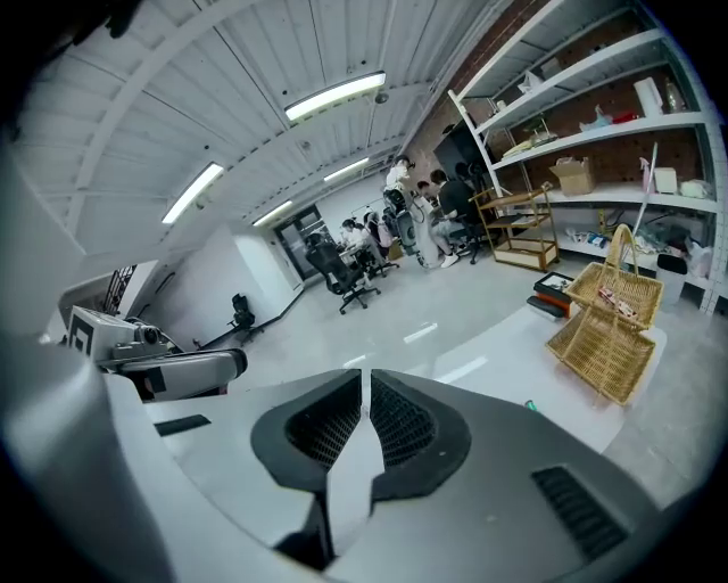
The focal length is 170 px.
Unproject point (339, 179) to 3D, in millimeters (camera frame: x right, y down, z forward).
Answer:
(-755, -2962, 4381)

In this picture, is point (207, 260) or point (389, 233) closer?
point (389, 233)

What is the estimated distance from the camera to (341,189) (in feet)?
15.647

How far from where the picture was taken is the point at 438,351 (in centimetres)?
109.3

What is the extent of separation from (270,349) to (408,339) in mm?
2328

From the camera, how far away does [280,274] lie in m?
4.934

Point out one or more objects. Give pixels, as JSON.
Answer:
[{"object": "basket", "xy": [613, 320]}]

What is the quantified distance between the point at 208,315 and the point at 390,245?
5.044 meters

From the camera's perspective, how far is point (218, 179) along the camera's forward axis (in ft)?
6.627

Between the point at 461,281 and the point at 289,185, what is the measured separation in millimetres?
4408

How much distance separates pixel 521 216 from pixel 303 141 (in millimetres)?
3388

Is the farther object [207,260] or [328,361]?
[207,260]

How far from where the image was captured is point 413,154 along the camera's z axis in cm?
370.6

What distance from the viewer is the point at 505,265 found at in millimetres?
1534

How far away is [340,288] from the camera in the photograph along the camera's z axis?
7.505 ft

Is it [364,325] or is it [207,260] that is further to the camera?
[207,260]

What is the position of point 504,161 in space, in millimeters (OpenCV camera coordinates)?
(1333, -1192, 1175)

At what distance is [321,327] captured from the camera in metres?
2.401
